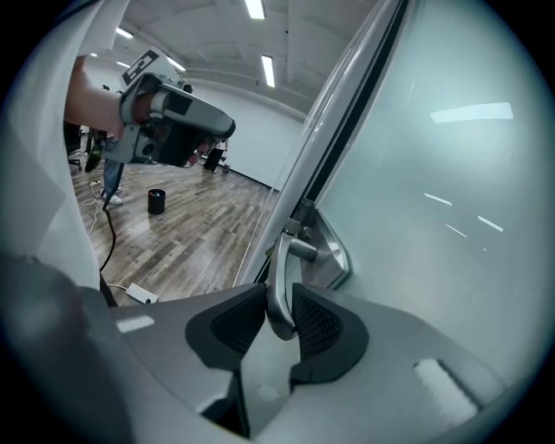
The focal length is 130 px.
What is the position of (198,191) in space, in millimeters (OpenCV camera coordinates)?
(-1584, -555, 2288)

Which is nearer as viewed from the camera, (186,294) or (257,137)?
(186,294)

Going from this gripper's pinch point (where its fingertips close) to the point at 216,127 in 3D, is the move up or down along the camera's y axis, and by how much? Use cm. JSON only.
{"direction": "up", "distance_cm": 15.6}

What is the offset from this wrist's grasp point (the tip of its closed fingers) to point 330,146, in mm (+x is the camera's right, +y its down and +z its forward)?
(105, -190, 112)

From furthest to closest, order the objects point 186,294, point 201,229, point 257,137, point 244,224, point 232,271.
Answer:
point 257,137 > point 244,224 > point 201,229 > point 232,271 > point 186,294

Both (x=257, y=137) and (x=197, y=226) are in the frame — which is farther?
(x=257, y=137)

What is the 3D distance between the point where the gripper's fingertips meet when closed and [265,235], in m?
0.198

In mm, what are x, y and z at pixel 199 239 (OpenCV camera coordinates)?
(-949, 241, 1397)

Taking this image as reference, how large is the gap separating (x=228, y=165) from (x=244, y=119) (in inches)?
60.58

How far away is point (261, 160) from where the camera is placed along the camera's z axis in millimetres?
3813

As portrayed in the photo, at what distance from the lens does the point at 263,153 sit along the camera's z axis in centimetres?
373.3

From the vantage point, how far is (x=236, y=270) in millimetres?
1283

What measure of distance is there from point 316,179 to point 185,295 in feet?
4.082

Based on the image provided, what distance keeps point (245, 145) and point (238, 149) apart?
0.931 ft

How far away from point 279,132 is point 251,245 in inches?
136.52

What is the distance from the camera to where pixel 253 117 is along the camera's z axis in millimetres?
3332

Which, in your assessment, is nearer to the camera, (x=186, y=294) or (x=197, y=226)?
(x=186, y=294)

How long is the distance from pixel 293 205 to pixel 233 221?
186.5 centimetres

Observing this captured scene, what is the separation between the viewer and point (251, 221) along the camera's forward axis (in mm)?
2173

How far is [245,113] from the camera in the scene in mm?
3279

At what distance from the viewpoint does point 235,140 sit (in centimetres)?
361.9

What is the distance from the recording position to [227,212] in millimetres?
2119

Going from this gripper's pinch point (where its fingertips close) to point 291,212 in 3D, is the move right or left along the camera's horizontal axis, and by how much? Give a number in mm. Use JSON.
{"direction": "right", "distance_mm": 34}

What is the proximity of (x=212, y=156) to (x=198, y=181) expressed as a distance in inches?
44.27

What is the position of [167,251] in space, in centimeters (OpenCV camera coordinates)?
(-113.1, 33.0, 107.0)

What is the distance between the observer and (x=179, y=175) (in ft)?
8.264

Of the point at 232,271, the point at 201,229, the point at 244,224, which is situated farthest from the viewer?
the point at 244,224
